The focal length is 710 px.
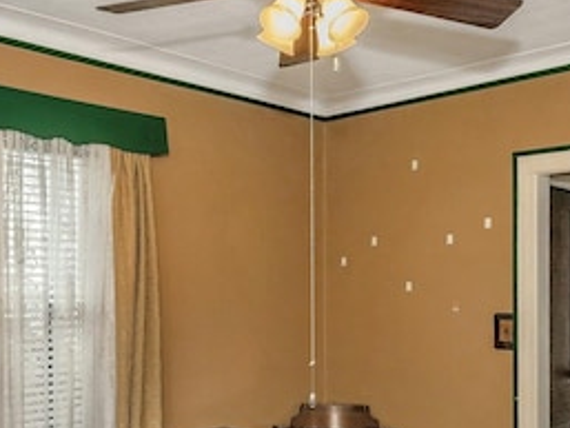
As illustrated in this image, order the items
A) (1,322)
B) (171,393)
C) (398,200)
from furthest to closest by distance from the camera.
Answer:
(398,200) > (171,393) > (1,322)

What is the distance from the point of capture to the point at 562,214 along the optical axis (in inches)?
152

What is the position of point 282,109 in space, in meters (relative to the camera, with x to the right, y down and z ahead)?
(-0.02, -0.58, 4.12)

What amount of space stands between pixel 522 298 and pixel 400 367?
0.79 metres

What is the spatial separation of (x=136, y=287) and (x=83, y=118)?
2.56ft

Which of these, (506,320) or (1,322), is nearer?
(1,322)

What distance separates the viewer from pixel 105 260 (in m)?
3.08

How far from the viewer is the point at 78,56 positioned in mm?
3169

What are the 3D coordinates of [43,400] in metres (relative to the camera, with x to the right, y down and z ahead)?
(-1.02, 0.78, 2.87)

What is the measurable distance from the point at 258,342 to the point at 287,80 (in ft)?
4.66

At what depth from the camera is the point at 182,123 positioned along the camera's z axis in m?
3.58

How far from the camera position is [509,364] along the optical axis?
348cm

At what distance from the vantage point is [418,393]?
150 inches

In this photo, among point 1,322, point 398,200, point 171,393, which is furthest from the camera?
point 398,200

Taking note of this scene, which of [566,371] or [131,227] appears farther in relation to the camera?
[566,371]

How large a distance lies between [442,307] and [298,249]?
890 millimetres

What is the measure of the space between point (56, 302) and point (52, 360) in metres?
0.24

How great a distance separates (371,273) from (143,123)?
1.56 metres

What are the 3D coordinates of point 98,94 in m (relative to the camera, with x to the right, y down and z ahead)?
(-0.85, -0.54, 3.24)

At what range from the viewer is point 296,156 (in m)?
4.19

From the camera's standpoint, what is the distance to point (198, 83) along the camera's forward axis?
3.65 metres

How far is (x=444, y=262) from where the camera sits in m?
3.77

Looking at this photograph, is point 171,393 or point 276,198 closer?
point 171,393
